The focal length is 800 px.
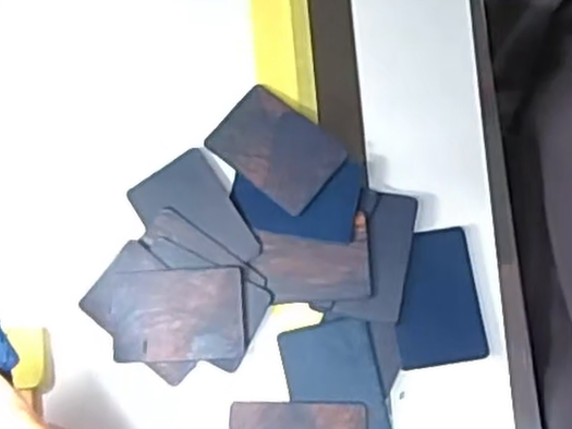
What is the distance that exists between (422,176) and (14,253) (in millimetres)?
168

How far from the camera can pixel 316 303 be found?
307 mm

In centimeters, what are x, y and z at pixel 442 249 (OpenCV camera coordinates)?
(6.2, 1.4, 31.3)

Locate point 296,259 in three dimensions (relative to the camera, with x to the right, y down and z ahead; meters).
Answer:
(0.004, 0.018, 0.311)

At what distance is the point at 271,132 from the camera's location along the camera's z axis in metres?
0.323

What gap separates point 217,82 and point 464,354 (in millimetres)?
149

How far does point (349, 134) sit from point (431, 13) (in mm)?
65

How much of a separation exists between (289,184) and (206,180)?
3.4 centimetres

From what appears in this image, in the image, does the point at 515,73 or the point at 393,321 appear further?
the point at 515,73

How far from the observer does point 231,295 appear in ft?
1.007

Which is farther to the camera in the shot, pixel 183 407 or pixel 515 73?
pixel 515 73

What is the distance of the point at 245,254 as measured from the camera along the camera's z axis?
31.3cm

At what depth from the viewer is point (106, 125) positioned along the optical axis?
1.097ft

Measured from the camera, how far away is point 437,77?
0.333 m

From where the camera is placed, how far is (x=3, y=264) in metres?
0.321

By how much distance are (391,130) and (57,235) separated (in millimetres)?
143

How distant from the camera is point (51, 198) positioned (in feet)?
1.078

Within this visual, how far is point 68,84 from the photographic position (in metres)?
0.339

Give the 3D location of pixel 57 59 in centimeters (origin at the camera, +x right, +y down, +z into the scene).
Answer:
(-9.8, -6.6, 34.1)
